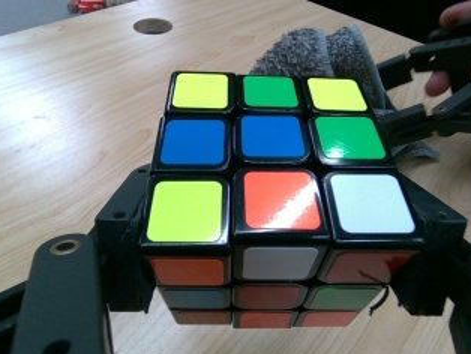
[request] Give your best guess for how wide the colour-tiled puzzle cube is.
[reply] around 5.9 centimeters
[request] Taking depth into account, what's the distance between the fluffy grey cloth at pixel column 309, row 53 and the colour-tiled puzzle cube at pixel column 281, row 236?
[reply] around 17.8 centimeters
